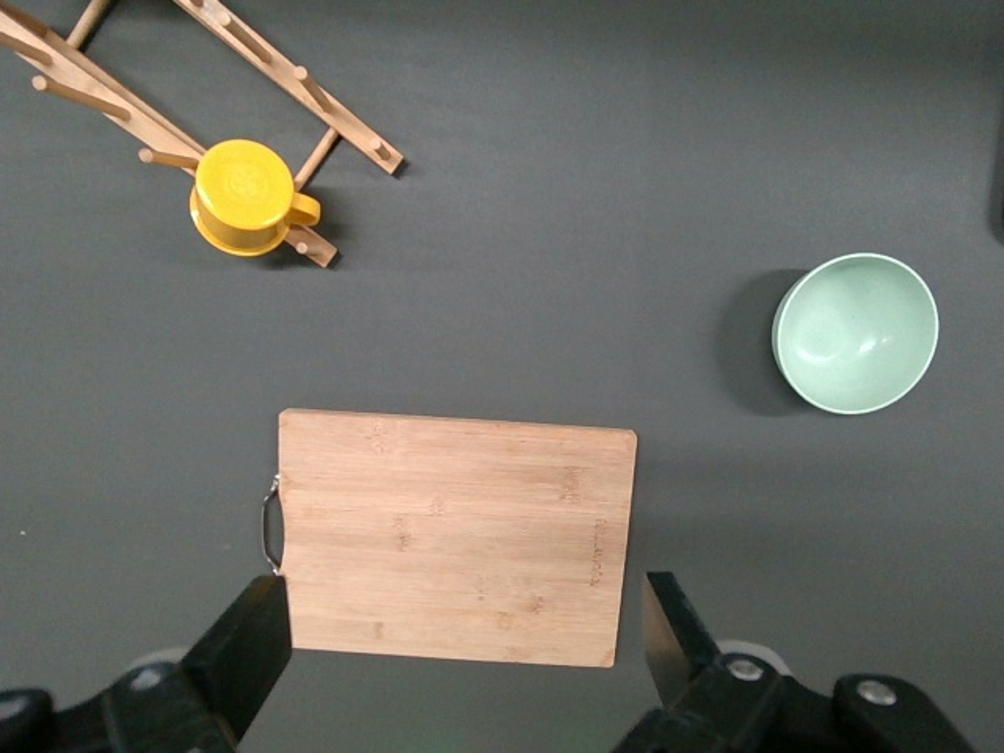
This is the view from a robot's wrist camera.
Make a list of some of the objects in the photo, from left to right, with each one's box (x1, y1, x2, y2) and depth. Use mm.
wooden mug rack: [0, 0, 403, 267], 463 mm
yellow mug: [190, 140, 322, 257], 439 mm
wooden cutting board: [279, 409, 637, 667], 576 mm
light green bowl: [772, 254, 938, 414], 548 mm

